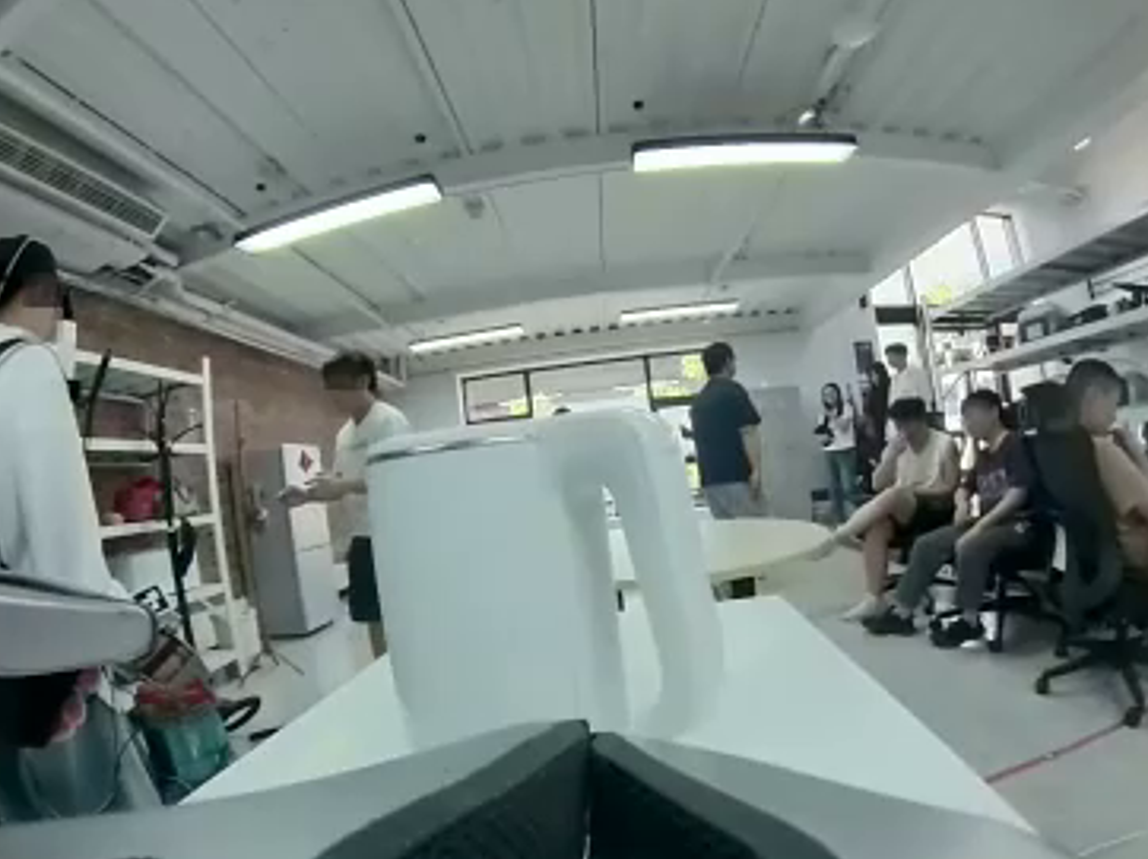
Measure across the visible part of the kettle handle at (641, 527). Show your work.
Physical size ≈ 14.2 cm
Edges: (608, 413), (697, 714)
Apparent size = sqrt((697 - 608)^2 + (714 - 413)^2) = 314 px
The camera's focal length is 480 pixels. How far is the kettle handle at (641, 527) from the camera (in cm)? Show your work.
Distance = focal length * physical size / apparent size = 480 * 14.2 / 314 = 21.7 cm
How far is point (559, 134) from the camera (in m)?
2.168
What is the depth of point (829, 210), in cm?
308.3
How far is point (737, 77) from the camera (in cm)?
181.1
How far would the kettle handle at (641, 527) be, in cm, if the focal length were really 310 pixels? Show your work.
Distance = focal length * physical size / apparent size = 310 * 14.2 / 314 = 14.0 cm
